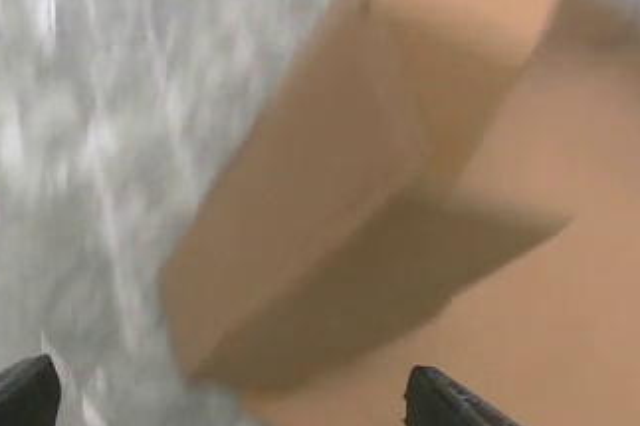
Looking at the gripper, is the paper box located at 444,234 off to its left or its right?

right

